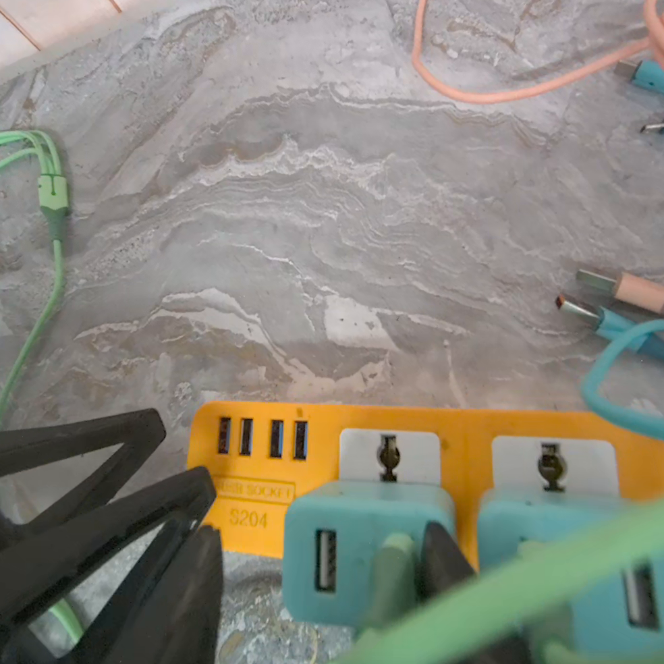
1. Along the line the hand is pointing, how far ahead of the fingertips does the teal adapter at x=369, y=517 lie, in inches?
0.2 inches
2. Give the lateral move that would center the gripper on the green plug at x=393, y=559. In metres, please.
right 0.013 metres
